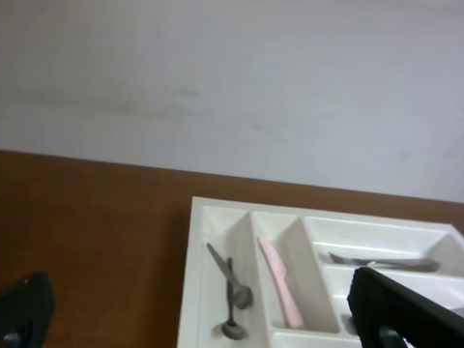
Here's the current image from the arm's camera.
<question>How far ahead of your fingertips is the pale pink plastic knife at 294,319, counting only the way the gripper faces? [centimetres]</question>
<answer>Approximately 19.8 centimetres.</answer>
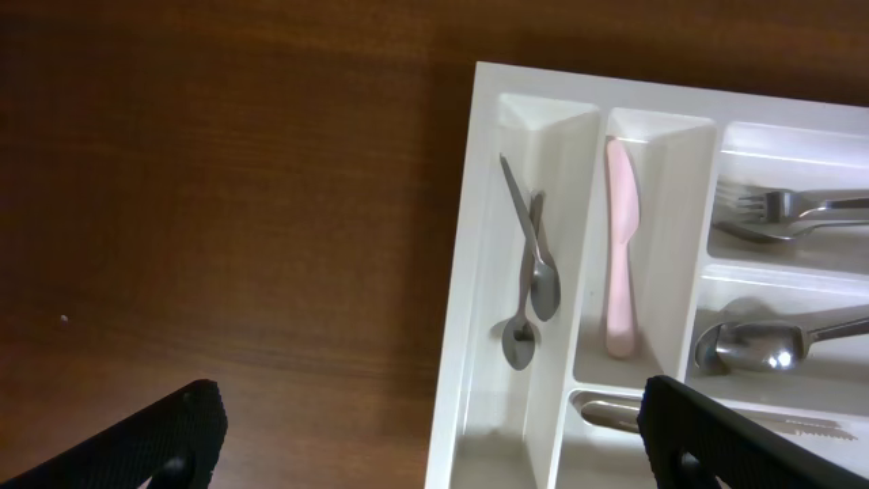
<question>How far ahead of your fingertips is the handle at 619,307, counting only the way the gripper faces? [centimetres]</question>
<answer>Approximately 22.8 centimetres.</answer>
